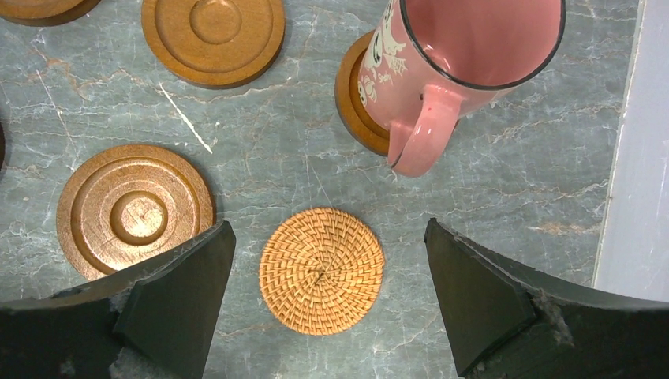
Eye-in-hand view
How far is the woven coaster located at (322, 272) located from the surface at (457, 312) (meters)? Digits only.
0.165

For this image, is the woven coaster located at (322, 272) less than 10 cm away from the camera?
No.

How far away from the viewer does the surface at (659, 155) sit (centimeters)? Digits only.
32.3

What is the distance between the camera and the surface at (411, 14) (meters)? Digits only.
0.230

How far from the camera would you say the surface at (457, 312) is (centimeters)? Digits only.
11.1

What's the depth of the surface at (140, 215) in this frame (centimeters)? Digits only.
25.3

